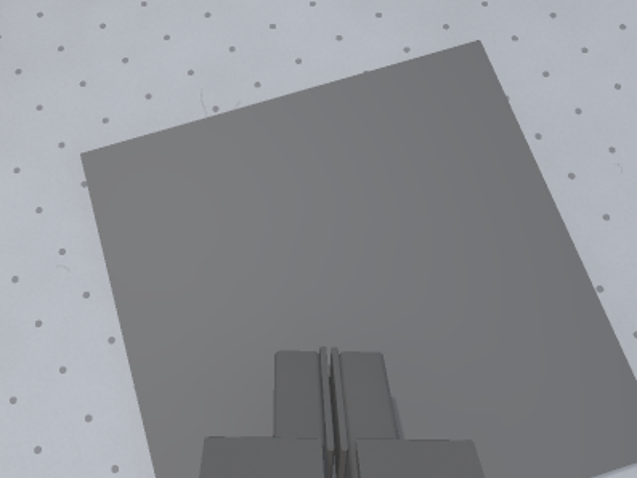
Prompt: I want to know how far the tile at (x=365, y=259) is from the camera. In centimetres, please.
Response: 15.1

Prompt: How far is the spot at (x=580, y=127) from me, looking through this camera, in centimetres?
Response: 16.5

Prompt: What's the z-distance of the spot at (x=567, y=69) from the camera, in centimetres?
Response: 17.0

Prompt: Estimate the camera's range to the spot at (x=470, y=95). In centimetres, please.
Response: 16.4

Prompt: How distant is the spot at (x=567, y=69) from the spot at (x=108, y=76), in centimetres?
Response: 11.7

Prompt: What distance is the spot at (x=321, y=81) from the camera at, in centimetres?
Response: 16.7

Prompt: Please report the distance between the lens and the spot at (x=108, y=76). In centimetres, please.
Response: 16.5

